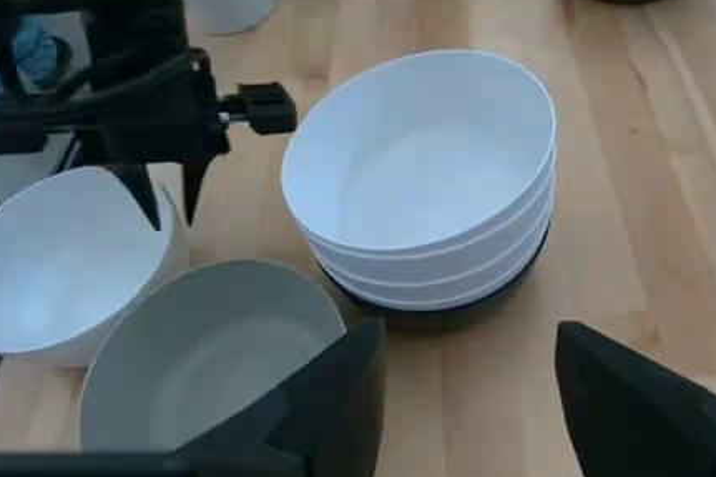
Looking at the gripper, is the white bowl at [50, 265] off to its left or its right? Answer: left
How far in front of the end effector tip, along its axis, is the white bowl at [50, 265]? Answer: about 295 mm
